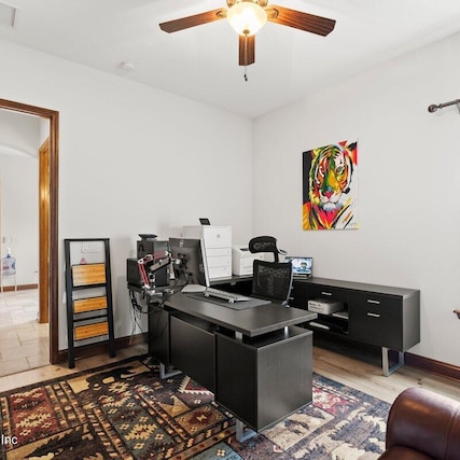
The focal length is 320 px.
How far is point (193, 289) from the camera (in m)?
2.851
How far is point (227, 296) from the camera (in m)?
2.572
